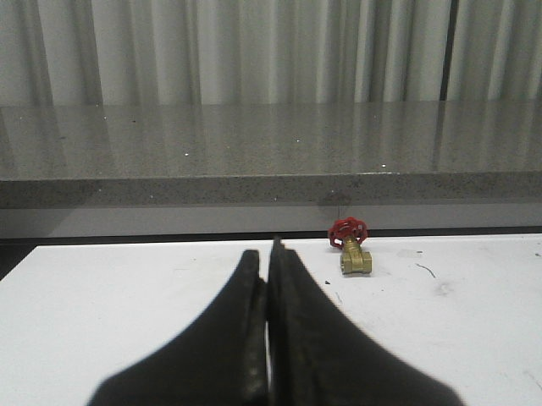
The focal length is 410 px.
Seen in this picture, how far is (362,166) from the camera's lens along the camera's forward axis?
59.0 centimetres

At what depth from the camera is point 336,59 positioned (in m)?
1.146

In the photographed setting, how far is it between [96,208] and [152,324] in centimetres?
22.6

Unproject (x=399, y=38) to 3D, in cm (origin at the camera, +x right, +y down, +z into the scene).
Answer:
(34.0, -38.9, 111.5)

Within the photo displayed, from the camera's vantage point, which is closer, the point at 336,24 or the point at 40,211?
the point at 40,211

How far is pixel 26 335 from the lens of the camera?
15.85 inches

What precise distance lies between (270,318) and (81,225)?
0.550 metres

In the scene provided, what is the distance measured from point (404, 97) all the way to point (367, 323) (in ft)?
3.016

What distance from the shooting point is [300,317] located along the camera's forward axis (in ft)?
0.270

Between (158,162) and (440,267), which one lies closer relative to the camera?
(440,267)

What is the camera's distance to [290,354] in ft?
0.242

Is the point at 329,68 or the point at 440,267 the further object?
the point at 329,68

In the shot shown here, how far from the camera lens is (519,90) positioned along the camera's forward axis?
1.192m

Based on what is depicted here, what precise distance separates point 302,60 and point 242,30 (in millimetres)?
183

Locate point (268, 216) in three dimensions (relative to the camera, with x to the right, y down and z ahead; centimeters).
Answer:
(-0.5, 4.5, 58.6)

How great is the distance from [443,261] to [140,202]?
1.328 ft

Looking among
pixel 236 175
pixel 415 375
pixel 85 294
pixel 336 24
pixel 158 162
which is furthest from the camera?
pixel 336 24

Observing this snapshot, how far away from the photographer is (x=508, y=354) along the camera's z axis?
37.0cm

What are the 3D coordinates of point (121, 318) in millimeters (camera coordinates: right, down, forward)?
(-153, 137, 426)

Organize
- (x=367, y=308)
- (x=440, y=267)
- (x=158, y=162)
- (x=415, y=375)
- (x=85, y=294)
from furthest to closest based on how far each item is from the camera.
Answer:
(x=158, y=162)
(x=440, y=267)
(x=85, y=294)
(x=367, y=308)
(x=415, y=375)

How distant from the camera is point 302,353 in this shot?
7.0cm

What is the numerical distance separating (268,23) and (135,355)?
2.990ft

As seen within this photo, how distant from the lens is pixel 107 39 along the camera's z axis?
108.1 centimetres
